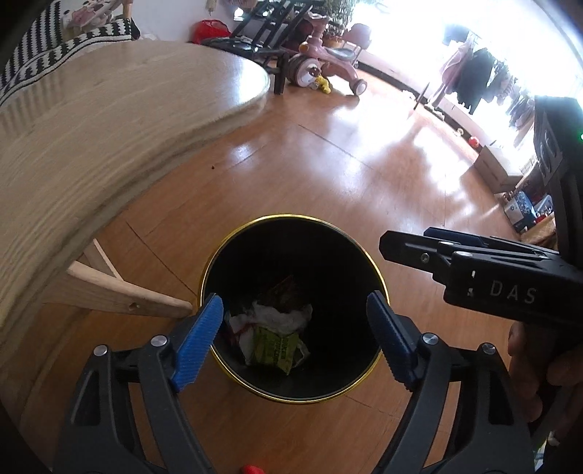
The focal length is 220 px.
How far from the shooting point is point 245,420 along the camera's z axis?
347 mm

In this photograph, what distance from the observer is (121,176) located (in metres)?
0.07

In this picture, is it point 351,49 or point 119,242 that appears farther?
point 351,49

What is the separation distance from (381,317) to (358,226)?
634 mm

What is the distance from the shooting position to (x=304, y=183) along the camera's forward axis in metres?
0.74

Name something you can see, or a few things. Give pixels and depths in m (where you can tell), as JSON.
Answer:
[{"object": "crumpled white tissue", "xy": [277, 317], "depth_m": 0.418}, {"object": "wooden table", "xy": [109, 109]}, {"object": "green snack bag", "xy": [273, 345], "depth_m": 0.382}]

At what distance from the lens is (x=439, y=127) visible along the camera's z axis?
1858 millimetres

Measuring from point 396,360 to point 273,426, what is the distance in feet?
1.52

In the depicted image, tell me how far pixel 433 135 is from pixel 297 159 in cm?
158.3

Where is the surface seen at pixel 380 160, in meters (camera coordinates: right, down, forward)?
(0.417, -0.357, 0.968)

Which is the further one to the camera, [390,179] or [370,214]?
[390,179]

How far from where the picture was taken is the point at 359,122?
1.15 m

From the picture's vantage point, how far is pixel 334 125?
1035mm

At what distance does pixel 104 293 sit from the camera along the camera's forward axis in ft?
0.57

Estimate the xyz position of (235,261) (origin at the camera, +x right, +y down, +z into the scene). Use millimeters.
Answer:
(-83, 36, 318)

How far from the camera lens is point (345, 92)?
1.41 meters

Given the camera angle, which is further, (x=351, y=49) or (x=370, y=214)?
(x=351, y=49)

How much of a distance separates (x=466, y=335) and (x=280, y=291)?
738mm
